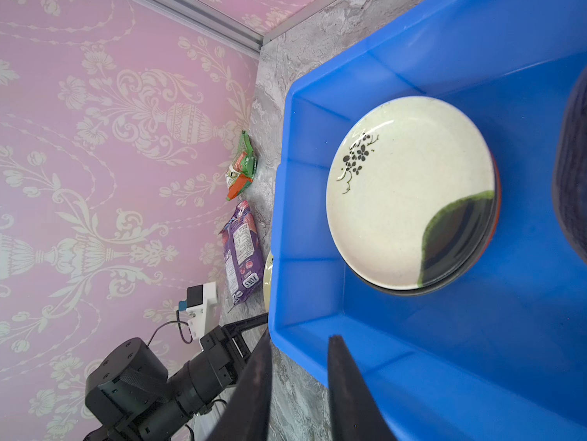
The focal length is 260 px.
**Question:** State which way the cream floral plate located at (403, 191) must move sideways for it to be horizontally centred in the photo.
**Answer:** Left.

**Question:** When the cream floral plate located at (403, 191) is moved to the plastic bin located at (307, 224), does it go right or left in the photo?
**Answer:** Left.

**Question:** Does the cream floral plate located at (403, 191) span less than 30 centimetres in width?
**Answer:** Yes.

